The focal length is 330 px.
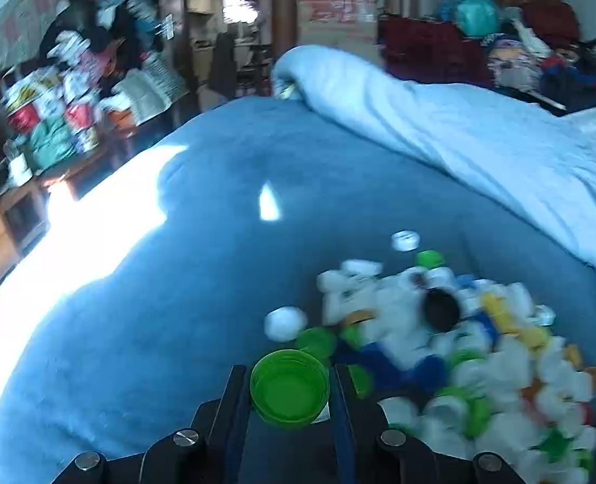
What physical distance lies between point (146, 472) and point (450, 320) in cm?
24.7

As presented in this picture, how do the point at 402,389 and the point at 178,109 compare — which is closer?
the point at 402,389

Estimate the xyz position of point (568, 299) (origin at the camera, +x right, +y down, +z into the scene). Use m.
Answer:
(0.383, 0.061, 0.344)

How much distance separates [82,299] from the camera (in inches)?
12.06

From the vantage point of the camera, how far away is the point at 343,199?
1.663ft

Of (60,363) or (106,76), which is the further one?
(106,76)

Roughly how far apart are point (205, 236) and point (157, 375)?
0.677 feet

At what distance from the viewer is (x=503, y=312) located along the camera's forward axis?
24.1 centimetres

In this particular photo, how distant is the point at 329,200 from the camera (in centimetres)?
50.1

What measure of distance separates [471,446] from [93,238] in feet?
1.639

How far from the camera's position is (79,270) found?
13.65 inches

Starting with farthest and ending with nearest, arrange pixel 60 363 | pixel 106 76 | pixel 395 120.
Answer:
1. pixel 106 76
2. pixel 395 120
3. pixel 60 363

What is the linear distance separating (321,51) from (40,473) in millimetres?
1198

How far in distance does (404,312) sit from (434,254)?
0.493 ft

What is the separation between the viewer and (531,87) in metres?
1.217

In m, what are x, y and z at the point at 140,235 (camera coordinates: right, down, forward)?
(-0.211, -0.015, 0.410)

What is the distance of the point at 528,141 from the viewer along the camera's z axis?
0.795 m

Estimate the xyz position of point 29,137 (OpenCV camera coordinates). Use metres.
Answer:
(-1.020, -0.460, 0.918)

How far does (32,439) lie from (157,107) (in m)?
1.632

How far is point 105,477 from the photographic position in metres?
0.053

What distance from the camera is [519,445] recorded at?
0.515 ft

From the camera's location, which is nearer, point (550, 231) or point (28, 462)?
point (28, 462)

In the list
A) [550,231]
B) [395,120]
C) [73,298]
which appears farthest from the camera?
[395,120]
